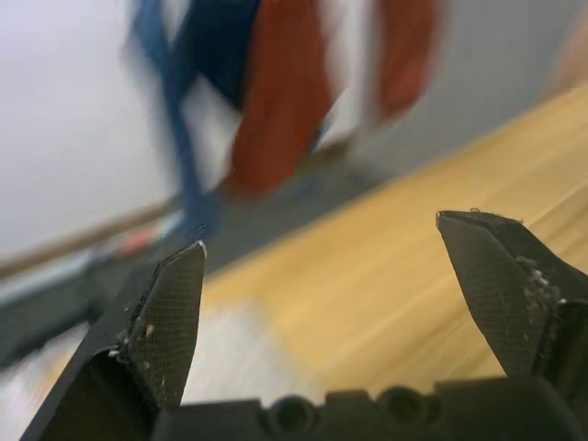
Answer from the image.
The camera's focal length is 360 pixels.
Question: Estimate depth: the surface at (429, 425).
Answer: 5.0 cm.

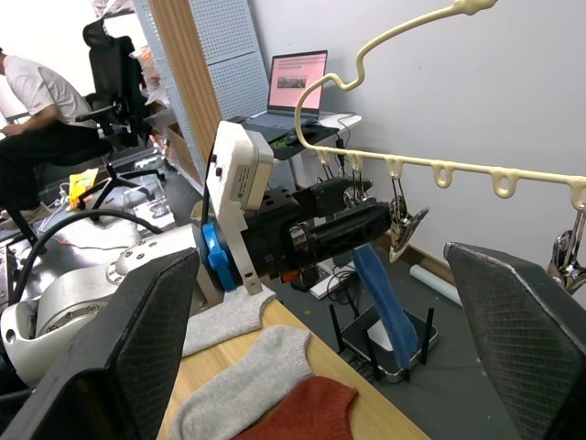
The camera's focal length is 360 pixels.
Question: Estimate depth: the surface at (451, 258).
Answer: 10.5 cm.

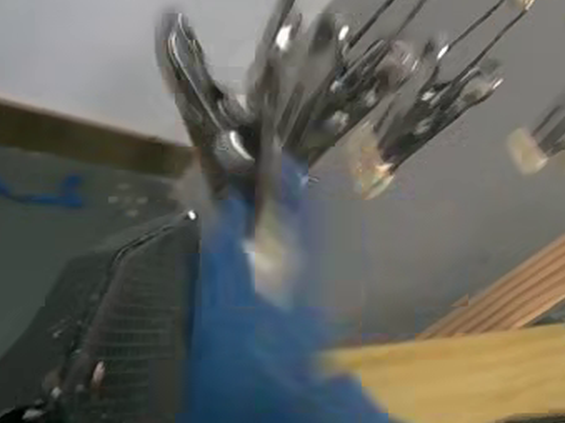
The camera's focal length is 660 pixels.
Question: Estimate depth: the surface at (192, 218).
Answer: 10.7 cm.

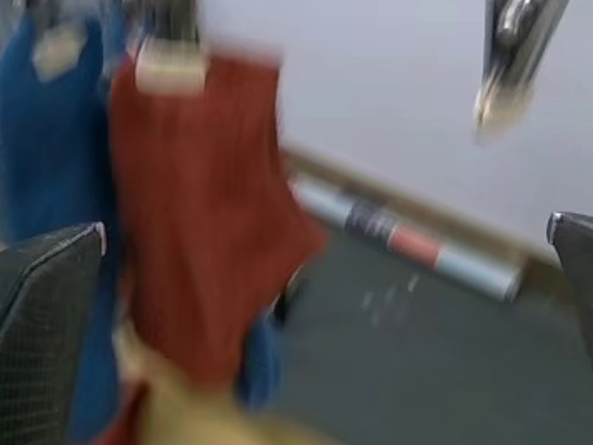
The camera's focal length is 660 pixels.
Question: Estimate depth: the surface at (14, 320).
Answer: 7.0 cm.

